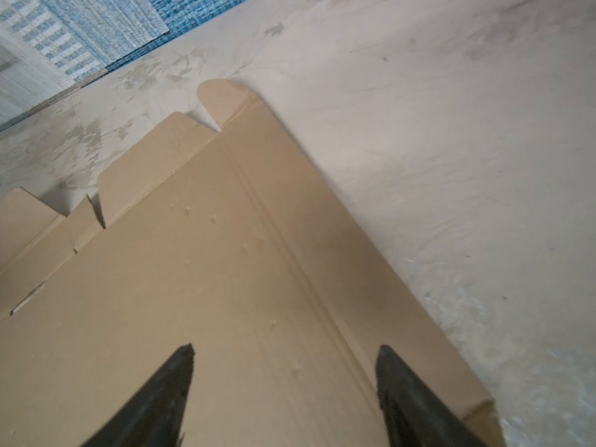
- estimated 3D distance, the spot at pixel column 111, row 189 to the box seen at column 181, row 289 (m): 0.161
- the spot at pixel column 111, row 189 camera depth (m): 0.281
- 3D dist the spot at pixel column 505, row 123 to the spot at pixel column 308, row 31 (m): 0.195
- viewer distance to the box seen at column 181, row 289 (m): 0.216
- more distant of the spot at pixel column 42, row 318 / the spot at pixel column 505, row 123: spot at pixel column 42, row 318
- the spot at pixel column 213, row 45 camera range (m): 0.300
